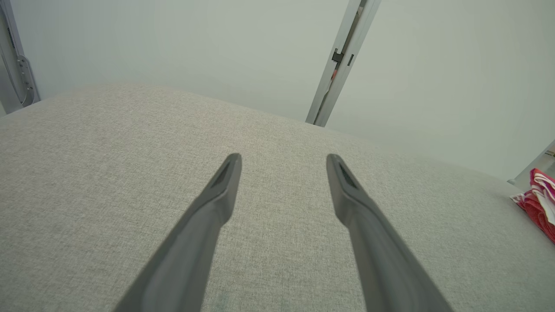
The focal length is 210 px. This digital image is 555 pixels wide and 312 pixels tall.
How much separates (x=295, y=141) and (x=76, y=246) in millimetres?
291

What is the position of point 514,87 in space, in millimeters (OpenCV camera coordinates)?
(826, -212, 698)

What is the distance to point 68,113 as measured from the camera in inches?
11.02

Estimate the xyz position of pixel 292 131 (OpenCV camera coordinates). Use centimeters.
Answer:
(2.5, -3.2, 39.5)

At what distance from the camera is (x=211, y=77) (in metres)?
0.678

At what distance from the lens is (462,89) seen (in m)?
0.707

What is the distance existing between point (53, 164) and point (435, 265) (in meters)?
0.420

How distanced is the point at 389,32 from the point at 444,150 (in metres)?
0.537

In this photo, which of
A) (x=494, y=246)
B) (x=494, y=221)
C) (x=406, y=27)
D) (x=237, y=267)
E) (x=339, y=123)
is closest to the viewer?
(x=237, y=267)

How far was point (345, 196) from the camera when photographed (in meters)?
0.077

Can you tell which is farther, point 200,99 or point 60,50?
point 60,50

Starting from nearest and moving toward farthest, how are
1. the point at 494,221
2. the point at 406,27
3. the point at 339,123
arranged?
the point at 494,221
the point at 406,27
the point at 339,123

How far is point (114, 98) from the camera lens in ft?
1.123

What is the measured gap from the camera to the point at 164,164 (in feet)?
0.794

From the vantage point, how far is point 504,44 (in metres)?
0.627

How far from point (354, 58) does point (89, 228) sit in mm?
718

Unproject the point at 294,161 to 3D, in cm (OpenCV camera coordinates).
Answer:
(2.3, 1.9, 31.2)

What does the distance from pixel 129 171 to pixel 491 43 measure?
3.226ft

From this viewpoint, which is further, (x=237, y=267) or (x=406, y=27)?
(x=406, y=27)

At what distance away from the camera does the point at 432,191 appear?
0.343 metres

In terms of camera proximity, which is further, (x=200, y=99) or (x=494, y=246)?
(x=200, y=99)

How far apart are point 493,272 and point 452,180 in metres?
0.206

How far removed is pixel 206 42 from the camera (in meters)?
0.622
